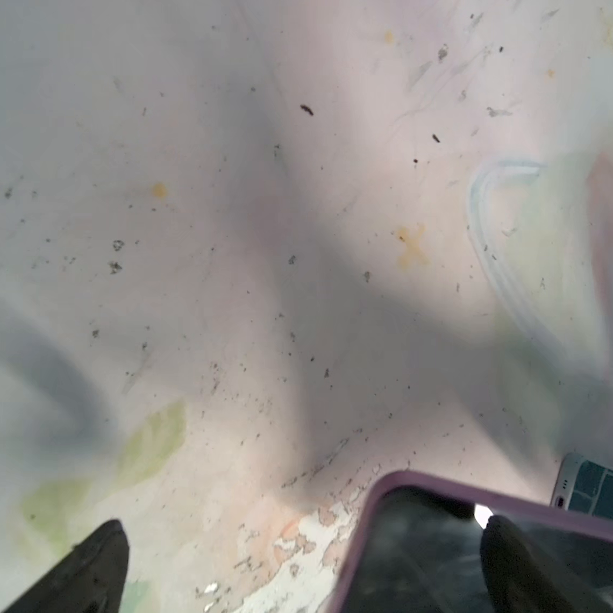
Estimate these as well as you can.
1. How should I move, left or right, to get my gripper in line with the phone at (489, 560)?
Right, judging by the image.
